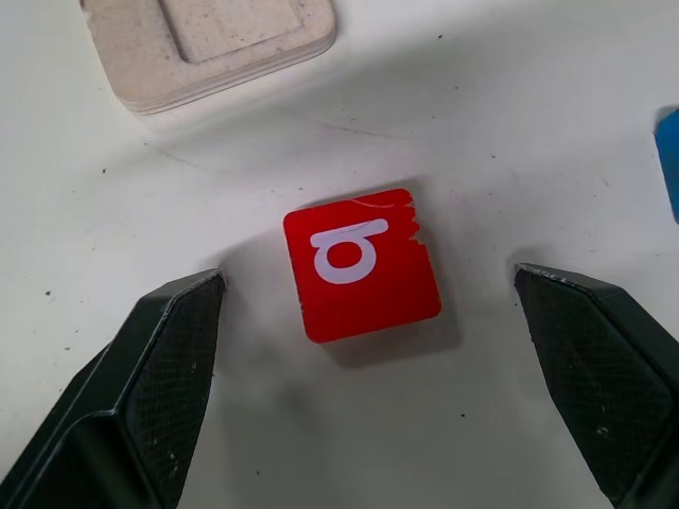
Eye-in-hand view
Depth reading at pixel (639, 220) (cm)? 11.2
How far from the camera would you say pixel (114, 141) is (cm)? 11.3
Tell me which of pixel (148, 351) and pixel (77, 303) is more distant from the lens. pixel (77, 303)
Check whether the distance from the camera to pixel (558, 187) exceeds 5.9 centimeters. Yes
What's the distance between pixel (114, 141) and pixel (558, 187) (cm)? 12.2
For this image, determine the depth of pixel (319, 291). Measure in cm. 9.5
